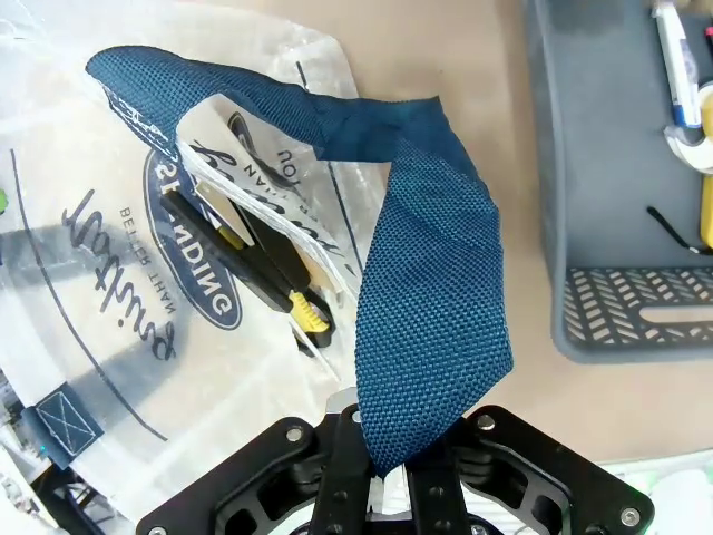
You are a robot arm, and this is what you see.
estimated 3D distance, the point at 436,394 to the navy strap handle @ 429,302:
0.025 meters
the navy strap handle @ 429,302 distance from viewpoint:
0.107 meters
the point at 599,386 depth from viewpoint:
0.332 meters
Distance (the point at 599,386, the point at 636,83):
0.278 meters
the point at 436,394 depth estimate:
0.097 meters
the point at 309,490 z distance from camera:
0.101 meters
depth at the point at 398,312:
0.107 meters
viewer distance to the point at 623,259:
0.281 meters
